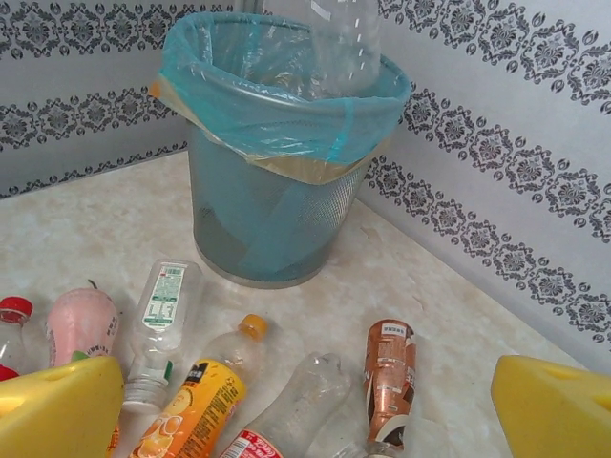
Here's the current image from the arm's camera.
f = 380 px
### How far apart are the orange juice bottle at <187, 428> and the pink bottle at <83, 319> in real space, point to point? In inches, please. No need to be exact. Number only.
6

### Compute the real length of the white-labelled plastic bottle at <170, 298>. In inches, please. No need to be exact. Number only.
6

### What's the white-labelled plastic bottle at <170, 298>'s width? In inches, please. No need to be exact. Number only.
2

